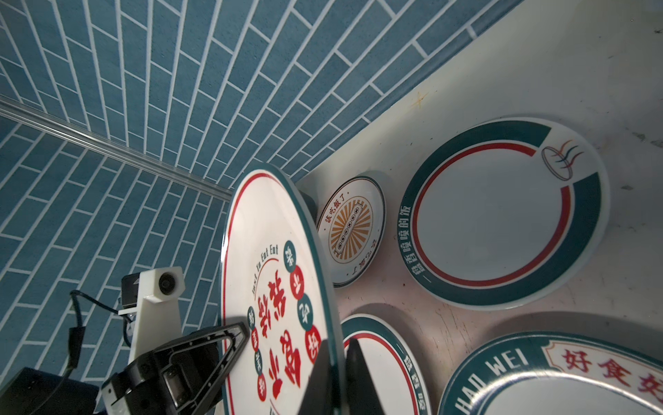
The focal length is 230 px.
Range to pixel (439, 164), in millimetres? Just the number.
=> 296
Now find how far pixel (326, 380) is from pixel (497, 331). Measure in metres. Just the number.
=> 0.199
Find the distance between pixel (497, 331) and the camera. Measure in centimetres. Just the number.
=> 20.3
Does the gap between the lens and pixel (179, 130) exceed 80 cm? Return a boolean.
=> False
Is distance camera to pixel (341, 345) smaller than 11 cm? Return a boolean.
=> True
